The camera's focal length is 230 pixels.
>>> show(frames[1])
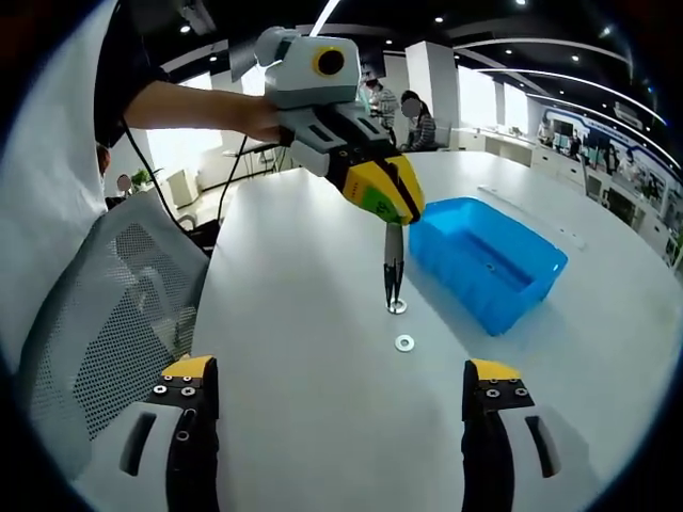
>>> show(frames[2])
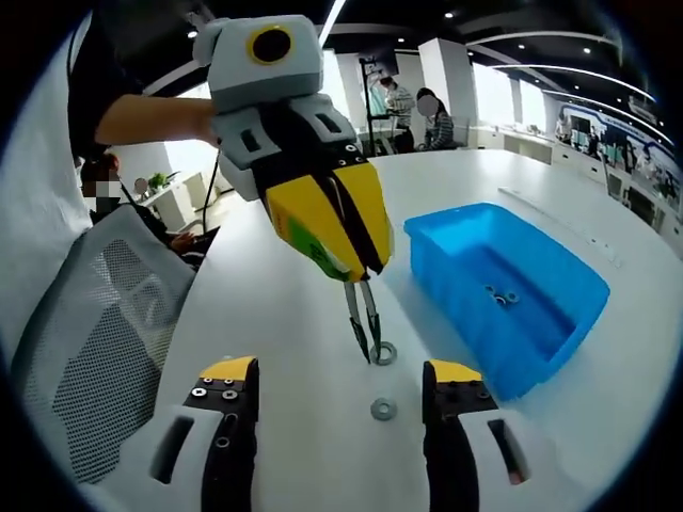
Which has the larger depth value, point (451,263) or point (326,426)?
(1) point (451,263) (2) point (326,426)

(1)

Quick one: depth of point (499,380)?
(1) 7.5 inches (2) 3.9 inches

(2)

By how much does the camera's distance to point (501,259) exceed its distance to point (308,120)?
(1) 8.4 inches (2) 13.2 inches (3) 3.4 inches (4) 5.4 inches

(3)

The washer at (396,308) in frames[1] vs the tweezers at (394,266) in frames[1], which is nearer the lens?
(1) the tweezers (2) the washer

(1)

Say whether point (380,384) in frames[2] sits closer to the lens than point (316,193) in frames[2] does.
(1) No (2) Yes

(1)

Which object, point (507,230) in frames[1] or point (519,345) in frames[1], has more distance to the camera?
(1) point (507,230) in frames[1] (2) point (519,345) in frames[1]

(1)

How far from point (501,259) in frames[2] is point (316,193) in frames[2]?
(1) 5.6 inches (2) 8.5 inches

(2)

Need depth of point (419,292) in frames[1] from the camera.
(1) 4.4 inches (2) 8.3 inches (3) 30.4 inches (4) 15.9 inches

(2)

